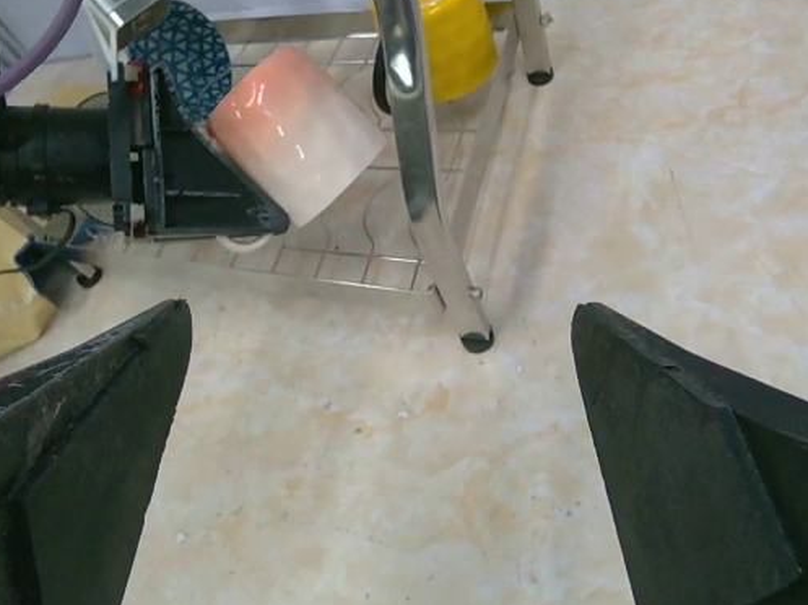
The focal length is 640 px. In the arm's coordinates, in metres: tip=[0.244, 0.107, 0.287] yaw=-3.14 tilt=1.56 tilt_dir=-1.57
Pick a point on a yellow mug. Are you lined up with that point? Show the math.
Yellow mug: pixel (447, 20)
Where the gripper would land if it went straight down: (534, 564)
Offset right in the image ~ 0.000 m
Offset up in the image ~ 0.334 m
Image right, in the arm's axes = (cos(yaw), sin(yaw)) = (cos(-3.14), sin(-3.14)) = (-1.000, -0.002)
Image up, in the arm's axes = (-sin(yaw), cos(yaw)) = (0.002, -1.000)
Move = offset right * image right + offset up * image up = 0.000 * (-1.000, -0.002) + 0.334 * (0.002, -1.000) = (0.001, -0.334) m
Goal = tip + move = (0.244, 0.107) + (0.001, -0.334) = (0.245, -0.227) m
Length of the move = sqrt(0.001**2 + (-0.334)**2) = 0.334 m
Lined up (within 0.02 m)? 0.334 >= 0.02, so no
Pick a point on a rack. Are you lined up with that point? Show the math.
Rack: pixel (399, 46)
Where the gripper would land if it went straight down: (534, 564)
Offset right in the image ~ -0.009 m
Offset up in the image ~ 0.172 m
Image right, in the arm's axes = (cos(yaw), sin(yaw)) = (cos(-3.14), sin(-3.14)) = (-1.000, -0.002)
Image up, in the arm's axes = (-sin(yaw), cos(yaw)) = (0.002, -1.000)
Move = offset right * image right + offset up * image up = -0.009 * (-1.000, -0.002) + 0.172 * (0.002, -1.000) = (0.009, -0.172) m
Goal = tip + move = (0.244, 0.107) + (0.009, -0.172) = (0.253, -0.065) m
Length of the move = sqrt(0.009**2 + (-0.172)**2) = 0.172 m
Lined up (within 0.02 m)? 0.172 >= 0.02, so no
